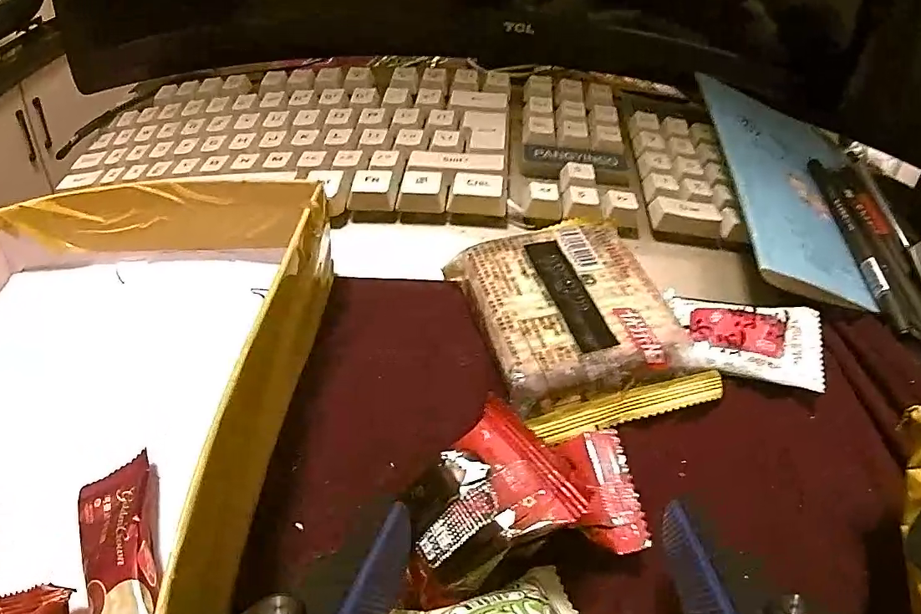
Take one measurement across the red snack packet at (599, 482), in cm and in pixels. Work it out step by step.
Actual size: about 3.5 cm
Endpoints: (582, 434), (625, 553)
Size in pixels = sqrt((625 - 582)^2 + (553 - 434)^2) = 127 px
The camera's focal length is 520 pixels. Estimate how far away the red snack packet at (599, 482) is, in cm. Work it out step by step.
Distance from the camera = focal length * actual size / size in pixels = 520 * 3.5 / 127 = 14.3 cm
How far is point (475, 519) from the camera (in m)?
0.12
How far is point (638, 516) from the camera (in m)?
0.13
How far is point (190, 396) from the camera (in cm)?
15.6
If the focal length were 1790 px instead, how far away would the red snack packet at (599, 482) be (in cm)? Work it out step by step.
Distance from the camera = focal length * actual size / size in pixels = 1790 * 3.5 / 127 = 49.3 cm
